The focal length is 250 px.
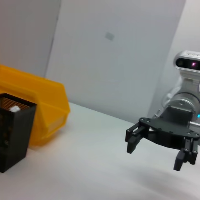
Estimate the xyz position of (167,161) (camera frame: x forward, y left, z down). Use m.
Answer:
(0.645, -0.166, 0.154)

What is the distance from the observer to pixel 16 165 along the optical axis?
0.447 meters

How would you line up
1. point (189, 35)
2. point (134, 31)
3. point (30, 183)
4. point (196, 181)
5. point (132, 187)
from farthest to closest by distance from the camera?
point (189, 35)
point (134, 31)
point (196, 181)
point (132, 187)
point (30, 183)

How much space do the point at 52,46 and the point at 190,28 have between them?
6.429ft

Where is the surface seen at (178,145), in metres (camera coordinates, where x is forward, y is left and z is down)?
(0.413, -0.125, 0.072)

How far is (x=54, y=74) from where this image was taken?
944mm

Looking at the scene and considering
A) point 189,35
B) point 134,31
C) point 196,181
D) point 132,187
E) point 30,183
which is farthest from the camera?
point 189,35

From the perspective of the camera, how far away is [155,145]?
0.727 metres

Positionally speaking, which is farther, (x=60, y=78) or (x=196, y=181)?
(x=60, y=78)

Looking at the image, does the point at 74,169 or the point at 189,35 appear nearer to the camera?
the point at 74,169

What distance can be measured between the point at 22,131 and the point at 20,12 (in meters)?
0.379

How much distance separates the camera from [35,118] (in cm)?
49.4

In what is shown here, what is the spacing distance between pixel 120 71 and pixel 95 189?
0.527 m

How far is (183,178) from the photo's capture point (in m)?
0.582

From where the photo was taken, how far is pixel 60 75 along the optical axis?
94.0 cm

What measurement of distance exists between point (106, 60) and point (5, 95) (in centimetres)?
49.5

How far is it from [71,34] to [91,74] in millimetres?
161

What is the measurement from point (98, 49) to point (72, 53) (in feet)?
0.320

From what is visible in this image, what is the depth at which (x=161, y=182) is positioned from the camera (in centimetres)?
53.5

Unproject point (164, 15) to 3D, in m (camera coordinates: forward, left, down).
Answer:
(0.839, -0.206, -0.273)

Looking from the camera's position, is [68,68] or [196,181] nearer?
[196,181]

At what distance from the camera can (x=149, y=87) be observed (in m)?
0.894

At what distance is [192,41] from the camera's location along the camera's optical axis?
99.72 inches
